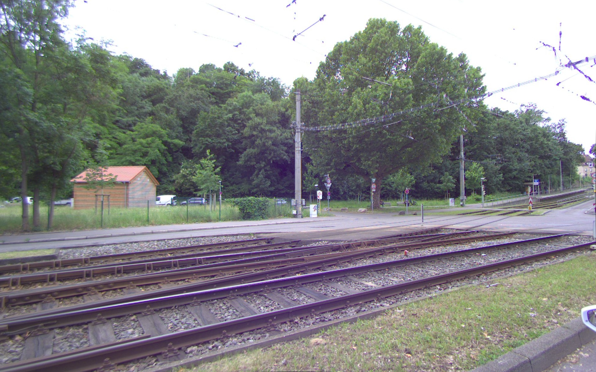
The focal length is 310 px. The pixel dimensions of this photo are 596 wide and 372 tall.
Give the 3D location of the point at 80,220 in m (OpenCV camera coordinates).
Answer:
(-13.14, 1.87, 18.26)

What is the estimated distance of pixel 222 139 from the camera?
5103cm

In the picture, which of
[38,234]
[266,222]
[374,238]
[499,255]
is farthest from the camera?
[266,222]

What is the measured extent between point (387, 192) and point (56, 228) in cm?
5496

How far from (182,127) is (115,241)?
54.1 meters

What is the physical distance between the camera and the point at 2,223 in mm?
16085

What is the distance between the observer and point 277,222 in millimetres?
20945

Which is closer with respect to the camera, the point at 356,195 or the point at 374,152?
the point at 374,152

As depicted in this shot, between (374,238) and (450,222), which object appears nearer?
(374,238)

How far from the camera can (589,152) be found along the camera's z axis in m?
48.4

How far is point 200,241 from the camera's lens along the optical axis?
1120 cm

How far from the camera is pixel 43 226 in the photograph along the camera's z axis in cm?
1668

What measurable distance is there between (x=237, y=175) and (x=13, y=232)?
4023cm

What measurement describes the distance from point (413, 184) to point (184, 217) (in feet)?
168

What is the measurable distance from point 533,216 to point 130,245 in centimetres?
2606

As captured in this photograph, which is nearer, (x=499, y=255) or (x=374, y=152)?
(x=499, y=255)

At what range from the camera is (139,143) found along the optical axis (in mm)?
48317

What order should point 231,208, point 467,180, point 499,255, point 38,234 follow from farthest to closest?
point 467,180
point 231,208
point 38,234
point 499,255

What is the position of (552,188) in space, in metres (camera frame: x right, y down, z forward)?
(63.41, 0.03, 76.95)

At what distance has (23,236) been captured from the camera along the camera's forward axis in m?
13.9

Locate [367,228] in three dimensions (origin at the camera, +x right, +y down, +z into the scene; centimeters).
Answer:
(317, 182, 1446)

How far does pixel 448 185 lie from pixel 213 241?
53.0 m

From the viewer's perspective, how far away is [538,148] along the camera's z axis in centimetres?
6736
